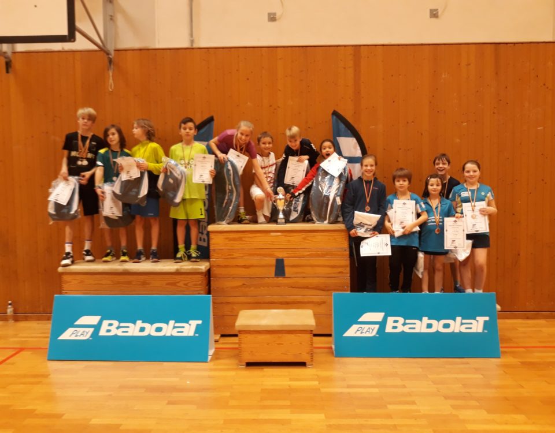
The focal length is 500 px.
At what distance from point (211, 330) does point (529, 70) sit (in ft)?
12.9

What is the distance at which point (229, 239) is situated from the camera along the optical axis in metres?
4.38

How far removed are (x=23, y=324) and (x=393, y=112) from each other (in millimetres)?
4188

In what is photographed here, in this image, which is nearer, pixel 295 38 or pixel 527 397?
pixel 527 397

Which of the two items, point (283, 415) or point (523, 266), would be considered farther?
point (523, 266)

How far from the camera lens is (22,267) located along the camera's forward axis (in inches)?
199

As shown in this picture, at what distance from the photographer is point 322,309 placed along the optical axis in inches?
171

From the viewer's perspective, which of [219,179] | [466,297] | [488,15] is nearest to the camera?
[466,297]

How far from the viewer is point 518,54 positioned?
4895mm

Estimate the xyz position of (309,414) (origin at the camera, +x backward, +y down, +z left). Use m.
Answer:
(-2.80, 1.11, -0.18)

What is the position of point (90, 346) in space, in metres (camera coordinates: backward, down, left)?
(-3.77, 0.98, 1.41)

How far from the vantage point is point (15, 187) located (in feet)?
16.5

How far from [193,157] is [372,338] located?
2.15 m

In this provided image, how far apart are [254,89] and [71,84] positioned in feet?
5.94

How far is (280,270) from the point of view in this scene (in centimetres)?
435

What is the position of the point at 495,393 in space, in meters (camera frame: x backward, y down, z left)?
(-3.08, 1.09, -1.34)

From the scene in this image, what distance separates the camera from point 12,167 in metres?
5.01

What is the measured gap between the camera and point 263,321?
3629mm

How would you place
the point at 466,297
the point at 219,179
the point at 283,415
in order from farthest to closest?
the point at 219,179 → the point at 466,297 → the point at 283,415

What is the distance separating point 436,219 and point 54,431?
323 cm

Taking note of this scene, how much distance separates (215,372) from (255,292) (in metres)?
0.98

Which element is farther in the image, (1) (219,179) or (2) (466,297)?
(1) (219,179)

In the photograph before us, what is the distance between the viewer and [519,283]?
498 centimetres
